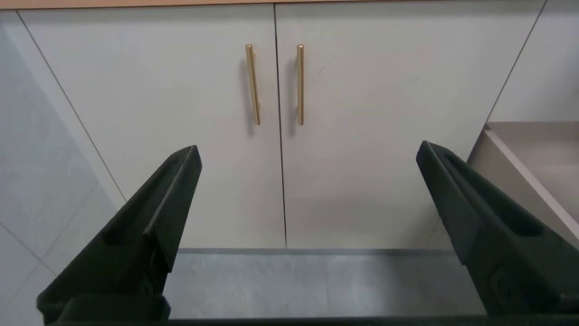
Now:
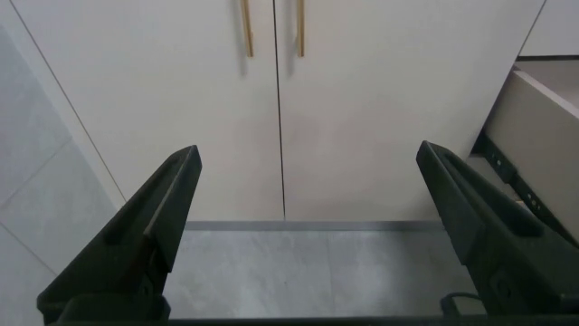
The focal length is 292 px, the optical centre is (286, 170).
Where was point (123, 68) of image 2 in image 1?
[146, 128]
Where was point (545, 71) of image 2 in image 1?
[514, 131]
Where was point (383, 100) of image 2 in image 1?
[372, 154]
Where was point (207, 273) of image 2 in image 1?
[216, 295]
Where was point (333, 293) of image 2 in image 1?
[330, 315]
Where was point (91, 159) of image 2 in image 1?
[114, 198]
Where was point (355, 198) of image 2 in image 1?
[349, 230]
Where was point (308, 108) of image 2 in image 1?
[307, 160]
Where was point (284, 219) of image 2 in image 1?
[285, 247]
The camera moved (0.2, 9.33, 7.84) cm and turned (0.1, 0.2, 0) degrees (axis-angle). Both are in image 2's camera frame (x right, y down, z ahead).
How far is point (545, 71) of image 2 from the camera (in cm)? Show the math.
Match in image 1: (514, 131)
Lens distortion: too large to triangulate
Estimated depth ≈ 48.5 cm
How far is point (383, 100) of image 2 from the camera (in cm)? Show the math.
Match in image 1: (372, 154)
Lens distortion: small
Without the rotation = (372, 154) rotated by (-0.1, -0.2, 0) degrees = (371, 155)
Disparity in y = 155 - 100 = 55 px
Pixels from centre = 155 - 170 = -15 px
Depth = (focal length · move down - pixels from centre · move ahead) / disparity = (292 · 9.33 - (-15) · 7.84) / 55 = (2724.36 - (-117.6)) / 55 = 2841.96 / 55 = 51.7 cm
